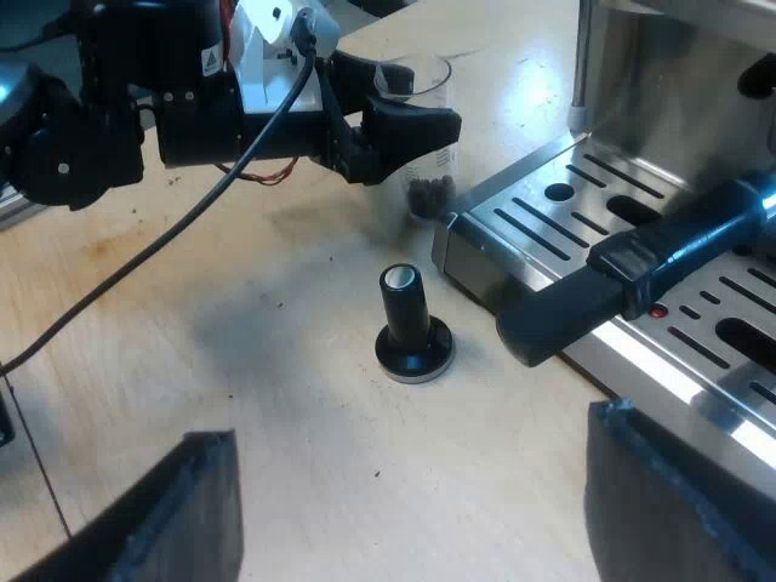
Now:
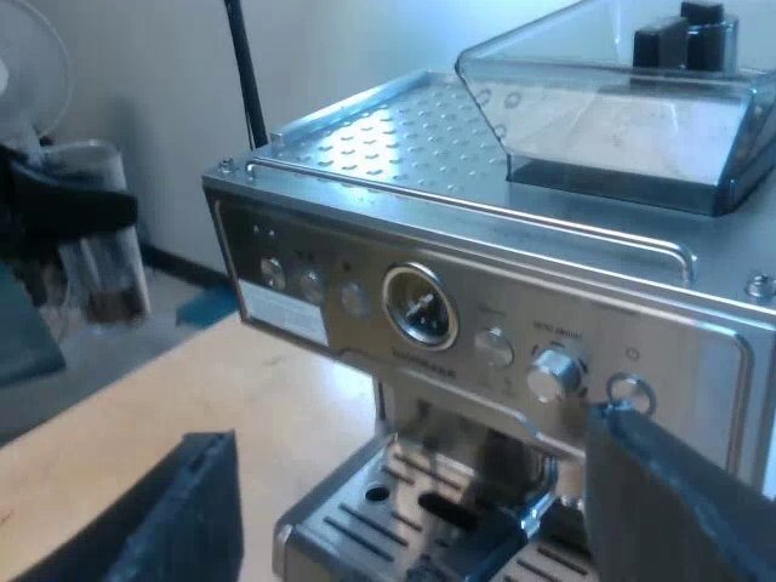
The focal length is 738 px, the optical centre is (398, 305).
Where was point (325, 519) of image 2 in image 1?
[495, 210]
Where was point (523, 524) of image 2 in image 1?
[764, 203]
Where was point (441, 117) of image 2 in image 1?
out of view
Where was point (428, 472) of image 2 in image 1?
[624, 177]
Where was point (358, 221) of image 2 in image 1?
out of view
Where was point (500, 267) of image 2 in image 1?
out of view
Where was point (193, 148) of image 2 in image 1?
out of view
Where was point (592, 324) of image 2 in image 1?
out of view
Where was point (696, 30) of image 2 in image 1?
out of view
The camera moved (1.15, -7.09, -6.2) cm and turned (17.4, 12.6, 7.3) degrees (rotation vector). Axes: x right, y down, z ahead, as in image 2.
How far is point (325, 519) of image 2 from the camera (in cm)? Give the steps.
In image 1: (495, 210)
Lens distortion: small
Without the rotation = (495, 210) rotated by (-17.4, -12.6, -7.3) degrees = (333, 435)
Disparity in y = 435 - 519 = -84 px
Pixels from centre = 435 - 305 = 130 px
Depth = (focal length * move down - pixels from centre * move ahead) / disparity = (738 * (-7.09) - 130 * (-6.2)) / (-84) = (-5232.42 - (-806)) / (-84) = -4426.42 / (-84) = 52.7 cm
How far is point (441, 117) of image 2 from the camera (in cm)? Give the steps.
In image 1: out of view, so can't triangulate
Depth by eye ≈ 46.3 cm
